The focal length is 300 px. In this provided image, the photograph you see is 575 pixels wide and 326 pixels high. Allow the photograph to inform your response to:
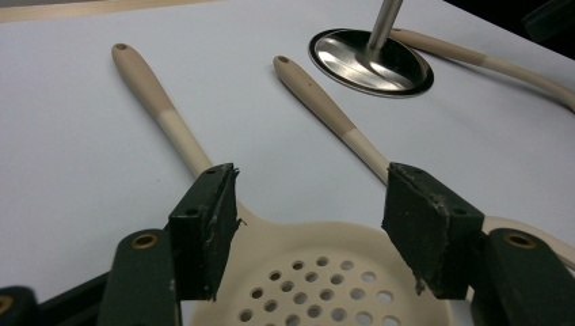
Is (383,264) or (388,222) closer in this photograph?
(388,222)

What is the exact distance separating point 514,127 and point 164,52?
1.180 ft

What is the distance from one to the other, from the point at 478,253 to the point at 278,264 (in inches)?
3.92

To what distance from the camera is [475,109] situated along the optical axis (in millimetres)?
309

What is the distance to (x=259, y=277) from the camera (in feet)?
0.465

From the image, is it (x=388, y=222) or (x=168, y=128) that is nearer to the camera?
(x=388, y=222)

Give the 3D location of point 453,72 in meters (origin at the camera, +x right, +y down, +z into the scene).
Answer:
(0.204, -0.111, 0.360)

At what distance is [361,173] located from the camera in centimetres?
21.7

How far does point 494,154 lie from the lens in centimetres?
26.2

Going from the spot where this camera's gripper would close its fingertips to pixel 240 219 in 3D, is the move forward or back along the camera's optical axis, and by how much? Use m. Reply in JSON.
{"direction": "forward", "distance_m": 0.049}

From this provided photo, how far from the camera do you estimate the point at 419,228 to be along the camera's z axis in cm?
8.1

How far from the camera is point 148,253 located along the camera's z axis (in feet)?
0.199

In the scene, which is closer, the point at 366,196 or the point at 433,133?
the point at 366,196

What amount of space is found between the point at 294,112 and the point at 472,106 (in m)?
0.200

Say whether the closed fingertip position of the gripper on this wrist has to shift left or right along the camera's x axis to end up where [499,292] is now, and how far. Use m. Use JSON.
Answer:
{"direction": "right", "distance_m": 0.030}

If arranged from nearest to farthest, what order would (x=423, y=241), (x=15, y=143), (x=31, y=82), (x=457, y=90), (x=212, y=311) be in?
(x=423, y=241), (x=212, y=311), (x=15, y=143), (x=31, y=82), (x=457, y=90)

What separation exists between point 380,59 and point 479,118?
0.393 ft

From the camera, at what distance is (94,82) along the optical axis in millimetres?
237

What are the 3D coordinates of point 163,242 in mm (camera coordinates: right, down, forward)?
(-27, 17, 64)

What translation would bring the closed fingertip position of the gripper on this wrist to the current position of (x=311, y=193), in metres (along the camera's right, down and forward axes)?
(0.006, 0.013, 0.082)

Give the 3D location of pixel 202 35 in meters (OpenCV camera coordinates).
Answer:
(-0.093, -0.139, 0.320)

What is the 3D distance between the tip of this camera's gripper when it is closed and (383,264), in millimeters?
73

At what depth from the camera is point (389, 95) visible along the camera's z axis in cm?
29.4

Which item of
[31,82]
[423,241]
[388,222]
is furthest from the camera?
[31,82]

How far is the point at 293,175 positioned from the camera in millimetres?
204

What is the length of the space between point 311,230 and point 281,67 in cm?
16.9

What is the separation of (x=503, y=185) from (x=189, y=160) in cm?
24.3
